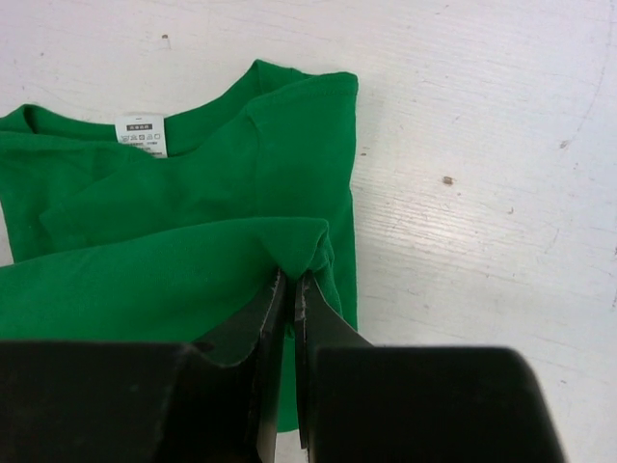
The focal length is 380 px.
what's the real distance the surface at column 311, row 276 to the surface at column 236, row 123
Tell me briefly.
They're about 13.5 centimeters apart.
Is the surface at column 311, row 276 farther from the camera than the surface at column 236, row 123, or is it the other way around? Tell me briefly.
Looks like the surface at column 236, row 123.
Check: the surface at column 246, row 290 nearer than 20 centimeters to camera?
Yep
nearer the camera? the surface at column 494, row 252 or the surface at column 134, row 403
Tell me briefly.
It looks like the surface at column 134, row 403 is nearer.
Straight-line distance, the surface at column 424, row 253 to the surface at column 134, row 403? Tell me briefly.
~23.0 centimeters
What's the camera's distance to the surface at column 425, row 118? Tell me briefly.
23.8 centimeters, roughly.
